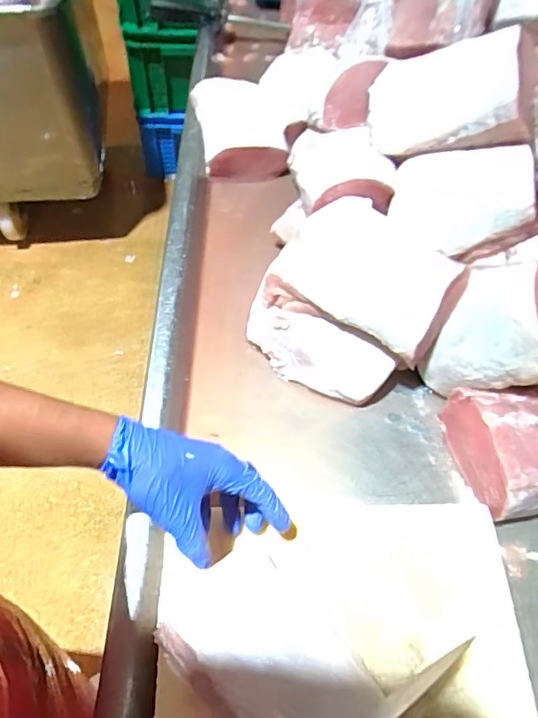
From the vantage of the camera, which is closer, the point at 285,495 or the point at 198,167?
the point at 285,495

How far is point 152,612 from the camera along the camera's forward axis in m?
0.45

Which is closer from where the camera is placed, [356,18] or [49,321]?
[356,18]

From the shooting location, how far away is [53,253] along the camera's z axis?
1.75 metres

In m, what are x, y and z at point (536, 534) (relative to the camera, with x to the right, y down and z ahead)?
(0.260, 0.171, 0.522)

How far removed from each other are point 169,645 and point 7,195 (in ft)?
5.00

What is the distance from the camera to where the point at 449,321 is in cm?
55.6

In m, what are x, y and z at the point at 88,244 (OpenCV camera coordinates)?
(-0.608, -0.381, 1.791)

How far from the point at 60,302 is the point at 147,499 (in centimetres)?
142.5

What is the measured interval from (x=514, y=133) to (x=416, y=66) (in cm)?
14.5

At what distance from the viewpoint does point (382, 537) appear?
0.49 m

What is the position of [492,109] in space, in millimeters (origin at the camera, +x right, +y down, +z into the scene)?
(221, -246, 561)

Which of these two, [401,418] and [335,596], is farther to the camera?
[401,418]

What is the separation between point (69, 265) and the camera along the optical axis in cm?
174.8

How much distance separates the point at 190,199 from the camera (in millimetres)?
701

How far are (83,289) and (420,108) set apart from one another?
1.30 m

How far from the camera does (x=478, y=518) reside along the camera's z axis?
50.9cm

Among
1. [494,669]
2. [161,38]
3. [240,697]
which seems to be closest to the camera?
[240,697]

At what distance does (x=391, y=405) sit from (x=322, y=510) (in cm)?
14.8

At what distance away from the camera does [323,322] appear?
57.7 centimetres

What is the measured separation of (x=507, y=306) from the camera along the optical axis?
0.51 metres

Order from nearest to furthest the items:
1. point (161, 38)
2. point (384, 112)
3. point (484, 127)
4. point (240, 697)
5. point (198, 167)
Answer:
point (240, 697)
point (484, 127)
point (384, 112)
point (198, 167)
point (161, 38)

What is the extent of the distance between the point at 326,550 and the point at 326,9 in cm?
79.1
